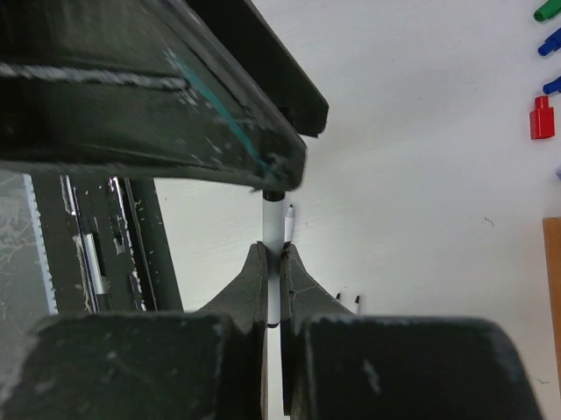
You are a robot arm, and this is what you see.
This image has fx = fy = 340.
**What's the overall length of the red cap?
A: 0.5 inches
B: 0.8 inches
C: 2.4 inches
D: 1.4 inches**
D

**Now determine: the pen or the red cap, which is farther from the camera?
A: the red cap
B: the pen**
A

